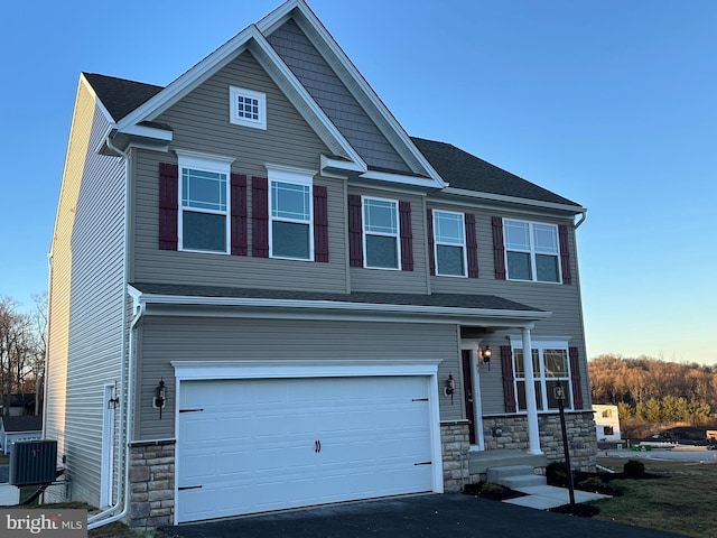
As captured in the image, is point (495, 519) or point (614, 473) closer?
point (495, 519)

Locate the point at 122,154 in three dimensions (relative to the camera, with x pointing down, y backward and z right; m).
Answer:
(-1.94, -10.50, -3.99)

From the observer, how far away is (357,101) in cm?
1400

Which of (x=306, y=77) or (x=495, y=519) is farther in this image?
(x=306, y=77)

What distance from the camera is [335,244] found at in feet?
39.7

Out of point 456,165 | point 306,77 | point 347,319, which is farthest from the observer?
point 456,165

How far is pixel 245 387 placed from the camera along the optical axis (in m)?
10.3

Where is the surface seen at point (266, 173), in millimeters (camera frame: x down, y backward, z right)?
(-1780, -11539, -1718)

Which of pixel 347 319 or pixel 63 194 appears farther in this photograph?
pixel 63 194

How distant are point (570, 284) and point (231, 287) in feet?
30.9

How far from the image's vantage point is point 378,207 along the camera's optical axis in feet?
43.4

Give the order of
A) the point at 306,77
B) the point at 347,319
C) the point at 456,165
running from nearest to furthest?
1. the point at 347,319
2. the point at 306,77
3. the point at 456,165

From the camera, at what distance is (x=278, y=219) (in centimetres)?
1157

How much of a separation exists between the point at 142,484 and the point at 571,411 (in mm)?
10396

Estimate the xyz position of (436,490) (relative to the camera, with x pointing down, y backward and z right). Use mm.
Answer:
(4151, -11648, 1461)

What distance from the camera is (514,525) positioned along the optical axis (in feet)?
29.7

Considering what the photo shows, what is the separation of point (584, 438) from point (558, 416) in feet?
3.05

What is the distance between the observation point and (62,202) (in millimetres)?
18750

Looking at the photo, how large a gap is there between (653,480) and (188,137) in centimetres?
1165

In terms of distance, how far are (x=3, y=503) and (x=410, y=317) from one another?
1248cm

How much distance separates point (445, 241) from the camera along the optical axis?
1450cm

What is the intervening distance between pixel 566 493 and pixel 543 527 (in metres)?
2.70

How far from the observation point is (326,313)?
1094cm
